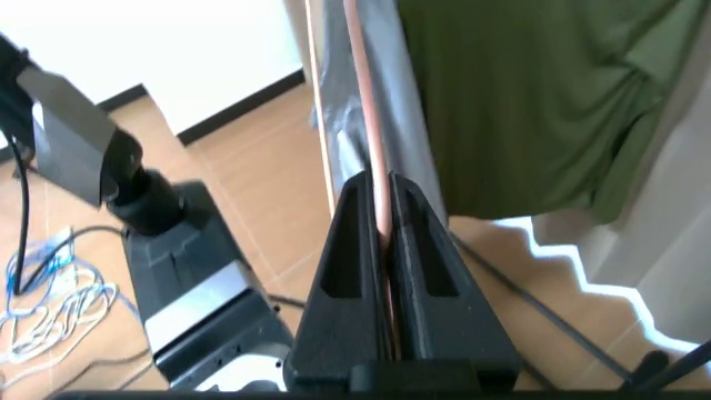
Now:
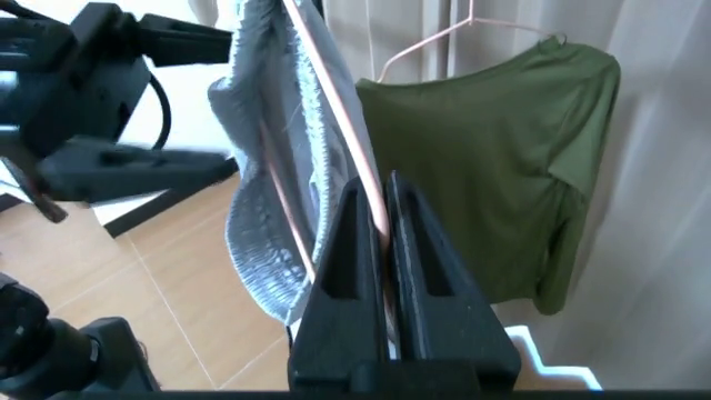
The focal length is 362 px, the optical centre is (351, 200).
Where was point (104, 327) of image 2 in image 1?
[186, 186]
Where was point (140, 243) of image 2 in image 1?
[208, 153]
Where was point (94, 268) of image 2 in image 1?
[170, 171]
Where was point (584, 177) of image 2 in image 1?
[669, 64]
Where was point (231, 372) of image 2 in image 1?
[287, 267]
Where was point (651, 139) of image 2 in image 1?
out of view
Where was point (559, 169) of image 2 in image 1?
[639, 55]
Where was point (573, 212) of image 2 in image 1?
[647, 109]
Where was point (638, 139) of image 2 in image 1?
out of view
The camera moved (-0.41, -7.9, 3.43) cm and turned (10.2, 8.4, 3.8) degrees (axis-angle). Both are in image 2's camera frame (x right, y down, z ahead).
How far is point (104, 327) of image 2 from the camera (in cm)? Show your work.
In image 1: (186, 186)
Lens distortion: small
Corrected for the turn = (186, 186) rotated by (-10.2, -8.4, -3.8) degrees = (116, 266)
Parallax in y = 266 - 327 = -61 px
Pixels from centre = 266 - 200 = 66 px
Depth = (focal length * move down - pixels from centre * move ahead) / parallax = (362 * (-7.9) - 66 * 3.43) / (-61) = (-2859.8 - 226.38) / (-61) = -3086.18 / (-61) = 50.6 cm
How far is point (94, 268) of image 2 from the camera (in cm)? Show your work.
In image 1: (170, 171)
Lens distortion: small
Corrected for the turn = (170, 171) rotated by (-10.2, -8.4, -3.8) degrees = (97, 251)
Parallax in y = 251 - 268 = -17 px
Pixels from centre = 251 - 200 = 51 px
Depth = (focal length * move down - pixels from centre * move ahead) / parallax = (362 * (-7.9) - 51 * 3.43) / (-17) = (-2859.8 - 174.93) / (-17) = -3034.73 / (-17) = 178.5 cm
